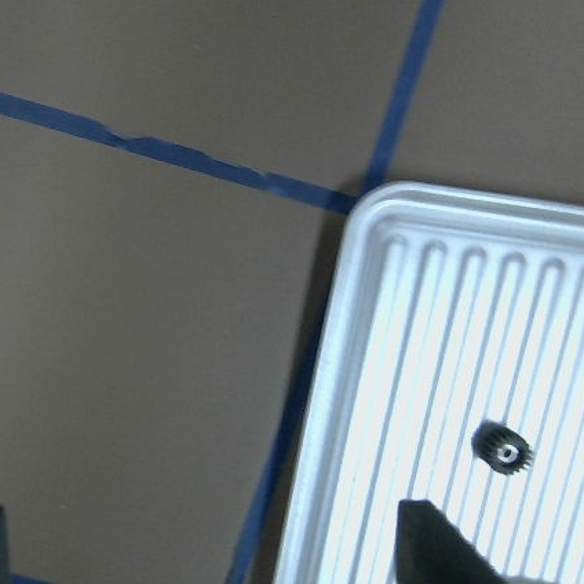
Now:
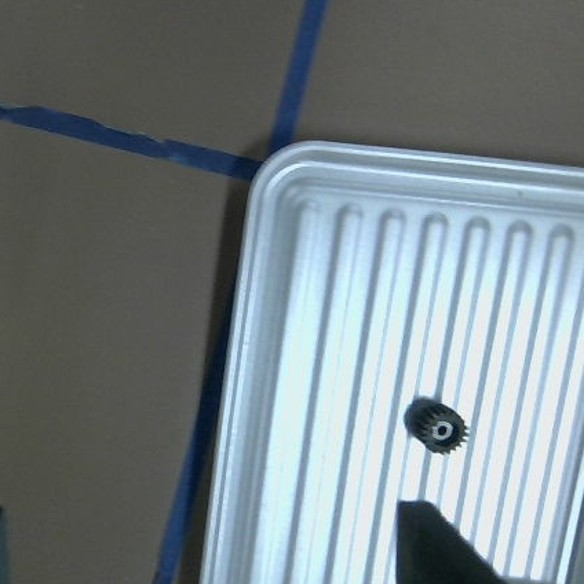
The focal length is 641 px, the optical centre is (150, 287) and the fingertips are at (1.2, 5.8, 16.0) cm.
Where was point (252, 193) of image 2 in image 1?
[347, 226]
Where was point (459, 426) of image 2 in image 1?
[524, 450]
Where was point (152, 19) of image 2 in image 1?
[261, 62]
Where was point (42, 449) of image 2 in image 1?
[129, 448]
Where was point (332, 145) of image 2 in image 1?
[423, 186]
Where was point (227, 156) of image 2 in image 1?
[324, 190]
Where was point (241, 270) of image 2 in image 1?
[331, 296]
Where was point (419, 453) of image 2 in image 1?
[484, 472]
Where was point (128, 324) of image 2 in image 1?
[220, 339]
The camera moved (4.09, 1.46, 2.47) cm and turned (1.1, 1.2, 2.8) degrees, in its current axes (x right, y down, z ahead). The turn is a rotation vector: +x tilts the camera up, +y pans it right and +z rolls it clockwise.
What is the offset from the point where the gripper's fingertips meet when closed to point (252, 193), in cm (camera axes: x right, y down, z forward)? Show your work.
In image 1: (347, 226)
Lens distortion: small
With the camera's turn undone = (347, 226) rotated by (-1.1, -1.2, -2.8) degrees = (329, 230)
Parallax in x = 329 − 252 = 77 px
Pixels from centre = 329 − 150 = 179 px
Depth = (focal length × move right − pixels from centre × move ahead) / parallax = (641 × 4.09 − 179 × 2.47) / 77 = (2621.69 − 442.13) / 77 = 2179.56 / 77 = 28.3 cm
Right of the camera = (x − centre x) × depth / focal length = (252 − 150) × 28.3 / 641 = 4.5 cm
Down from the camera = (y − centre y) × depth / focal length = (193 − 287) × 28.3 / 641 = -4.2 cm
From the fingertips = (right, down, depth) − fingertips = (4.5, -4.2, 28.3) − (1.2, 5.8, 16.0) = (3.3, -10.0, 12.3) cm
Between the fingers? no
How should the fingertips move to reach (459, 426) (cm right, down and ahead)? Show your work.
In image 1: (524, 450)
Lens distortion: small
With the camera's turn undone = (524, 450) rotated by (-1.1, -1.2, -2.8) degrees = (516, 443)
Parallax in x = 516 − 459 = 57 px
Pixels from centre = 516 − 150 = 366 px
Depth = (focal length × move right − pixels from centre × move ahead) / parallax = (641 × 4.09 − 366 × 2.47) / 57 = (2621.69 − 904.02) / 57 = 1717.67 / 57 = 30.1 cm
Right of the camera = (x − centre x) × depth / focal length = (459 − 150) × 30.1 / 641 = 14.5 cm
Down from the camera = (y − centre y) × depth / focal length = (426 − 287) × 30.1 / 641 = 6.5 cm
From the fingertips = (right, down, depth) − fingertips = (14.5, 6.5, 30.1) − (1.2, 5.8, 16.0) = (13.3, 0.7, 14.1) cm
Between the fingers? no
